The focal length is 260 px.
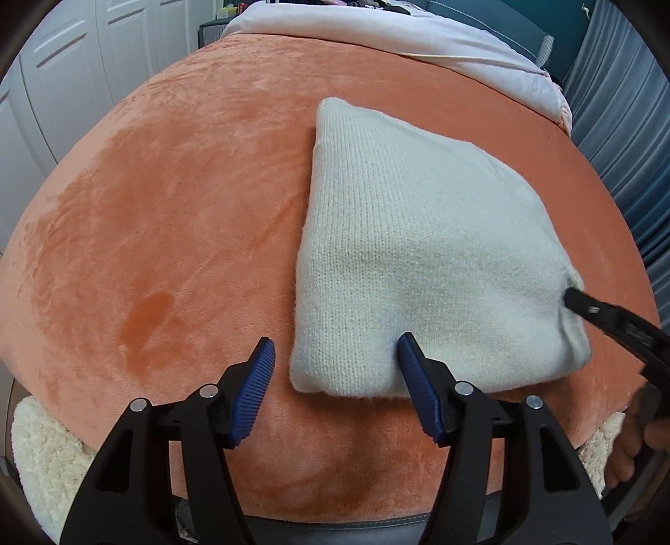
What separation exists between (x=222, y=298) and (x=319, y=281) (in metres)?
0.08

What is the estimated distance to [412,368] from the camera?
0.337ft

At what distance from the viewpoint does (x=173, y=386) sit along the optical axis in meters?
0.14

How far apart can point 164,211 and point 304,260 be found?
15.7cm

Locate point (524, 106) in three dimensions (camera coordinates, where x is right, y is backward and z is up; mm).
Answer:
(951, -816, 844)

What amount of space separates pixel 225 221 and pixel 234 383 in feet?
0.53

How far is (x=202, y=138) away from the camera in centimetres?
25.7

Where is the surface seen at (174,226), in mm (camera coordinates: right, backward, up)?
(-140, -195, 43)

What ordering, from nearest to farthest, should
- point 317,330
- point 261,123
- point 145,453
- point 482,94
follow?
point 145,453 → point 317,330 → point 261,123 → point 482,94

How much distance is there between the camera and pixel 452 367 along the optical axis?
13.2 cm

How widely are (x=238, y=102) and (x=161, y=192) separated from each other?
0.700ft

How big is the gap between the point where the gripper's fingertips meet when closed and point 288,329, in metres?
0.05

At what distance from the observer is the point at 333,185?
175 mm

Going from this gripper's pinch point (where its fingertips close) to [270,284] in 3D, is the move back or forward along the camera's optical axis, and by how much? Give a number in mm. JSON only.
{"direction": "forward", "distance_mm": 57}

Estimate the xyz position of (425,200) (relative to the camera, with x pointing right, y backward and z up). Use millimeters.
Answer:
(63, -165, 51)

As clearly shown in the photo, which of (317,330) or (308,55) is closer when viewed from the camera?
(317,330)

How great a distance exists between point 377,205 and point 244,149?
0.19 metres

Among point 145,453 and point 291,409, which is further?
point 291,409

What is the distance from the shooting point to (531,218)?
0.670 ft

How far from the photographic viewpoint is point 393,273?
0.466 feet

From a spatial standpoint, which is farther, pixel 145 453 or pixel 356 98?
pixel 356 98

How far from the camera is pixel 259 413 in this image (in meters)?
0.14

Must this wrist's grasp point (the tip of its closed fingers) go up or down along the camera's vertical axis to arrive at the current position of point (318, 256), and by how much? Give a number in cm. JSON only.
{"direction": "up", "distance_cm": 4.5}

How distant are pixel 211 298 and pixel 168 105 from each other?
0.37 m

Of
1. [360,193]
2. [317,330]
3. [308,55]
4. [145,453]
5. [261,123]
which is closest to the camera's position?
[145,453]

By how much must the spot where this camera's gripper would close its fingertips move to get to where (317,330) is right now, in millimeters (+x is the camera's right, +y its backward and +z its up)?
(-8, -1, 6)

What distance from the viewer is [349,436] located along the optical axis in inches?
5.77
